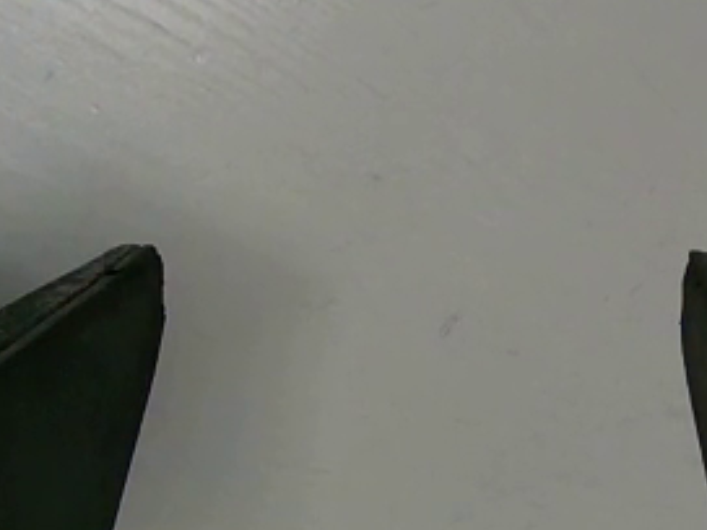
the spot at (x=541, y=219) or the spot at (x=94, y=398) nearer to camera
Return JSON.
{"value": "spot at (x=94, y=398)"}
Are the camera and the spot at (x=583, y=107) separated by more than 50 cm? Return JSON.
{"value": false}
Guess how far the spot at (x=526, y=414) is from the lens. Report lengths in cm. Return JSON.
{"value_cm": 29.8}
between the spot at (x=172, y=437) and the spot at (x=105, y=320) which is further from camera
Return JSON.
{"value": "spot at (x=172, y=437)"}
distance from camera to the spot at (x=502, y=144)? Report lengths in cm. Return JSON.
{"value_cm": 26.7}
